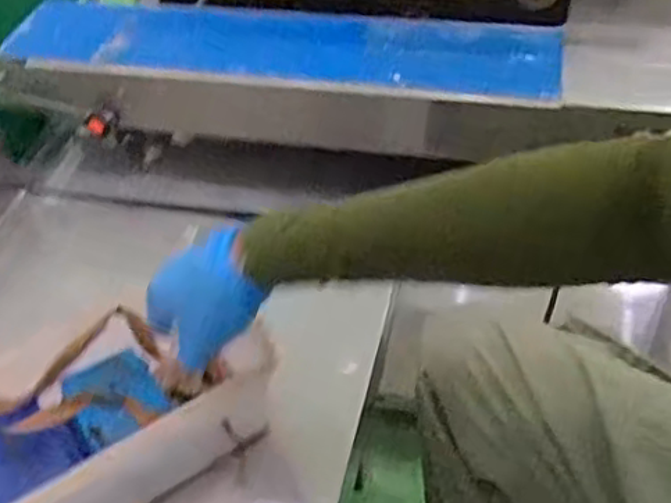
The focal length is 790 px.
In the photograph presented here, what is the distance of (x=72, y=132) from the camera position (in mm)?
934

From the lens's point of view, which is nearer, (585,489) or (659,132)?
(585,489)

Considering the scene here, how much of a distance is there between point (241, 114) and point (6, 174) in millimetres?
299

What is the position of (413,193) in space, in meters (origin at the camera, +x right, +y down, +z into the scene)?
(0.049, -0.037, 0.500)

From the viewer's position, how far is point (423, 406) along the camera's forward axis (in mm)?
727

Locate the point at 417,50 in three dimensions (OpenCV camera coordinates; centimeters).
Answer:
(8.9, -21.9, 85.5)

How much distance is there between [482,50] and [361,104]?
151 mm

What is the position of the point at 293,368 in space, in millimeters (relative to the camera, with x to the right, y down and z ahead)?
(-39, 110, 737)

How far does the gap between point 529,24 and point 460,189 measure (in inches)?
18.69

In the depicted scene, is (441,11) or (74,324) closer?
(74,324)

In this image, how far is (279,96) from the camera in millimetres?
842

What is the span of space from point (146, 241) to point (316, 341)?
0.893 feet

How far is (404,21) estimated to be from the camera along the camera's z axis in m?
0.902

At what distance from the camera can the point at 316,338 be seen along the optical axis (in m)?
0.736

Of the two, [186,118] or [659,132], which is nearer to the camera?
[659,132]

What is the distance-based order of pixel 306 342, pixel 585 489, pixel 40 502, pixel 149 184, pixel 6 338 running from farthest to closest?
pixel 149 184 → pixel 6 338 → pixel 306 342 → pixel 585 489 → pixel 40 502

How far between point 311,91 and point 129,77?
0.205m

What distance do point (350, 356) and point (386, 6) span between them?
1.459 feet

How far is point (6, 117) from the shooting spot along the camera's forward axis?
3.029 ft

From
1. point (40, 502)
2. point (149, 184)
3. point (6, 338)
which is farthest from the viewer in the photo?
point (149, 184)

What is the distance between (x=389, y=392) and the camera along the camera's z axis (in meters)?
1.180

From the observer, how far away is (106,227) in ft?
2.985

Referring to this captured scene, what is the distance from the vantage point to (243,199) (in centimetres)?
91.8
